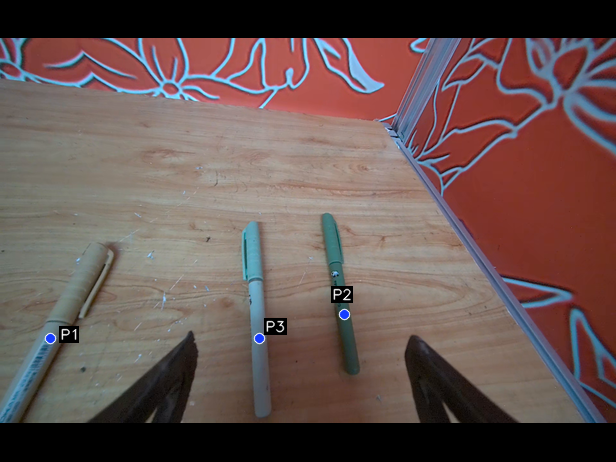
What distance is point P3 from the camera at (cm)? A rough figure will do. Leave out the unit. 15
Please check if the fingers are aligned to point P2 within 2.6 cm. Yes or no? no
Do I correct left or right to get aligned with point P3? left
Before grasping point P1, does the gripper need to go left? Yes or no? yes
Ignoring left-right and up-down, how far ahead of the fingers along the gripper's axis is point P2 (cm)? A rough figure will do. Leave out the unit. 6
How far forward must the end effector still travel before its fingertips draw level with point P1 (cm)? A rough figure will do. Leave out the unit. 3
